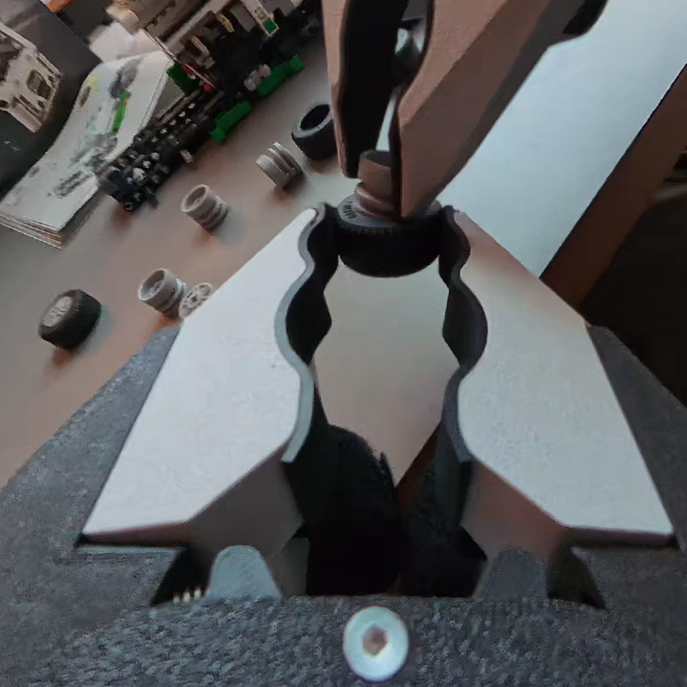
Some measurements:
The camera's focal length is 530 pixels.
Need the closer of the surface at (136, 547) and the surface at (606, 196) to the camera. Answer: The surface at (136, 547).
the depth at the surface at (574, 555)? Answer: ~0.064 meters.
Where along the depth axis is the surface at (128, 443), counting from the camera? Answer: ~0.079 meters.
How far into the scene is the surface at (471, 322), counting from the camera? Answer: ~0.097 meters.
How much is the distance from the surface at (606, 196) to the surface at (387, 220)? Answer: ~0.081 meters.
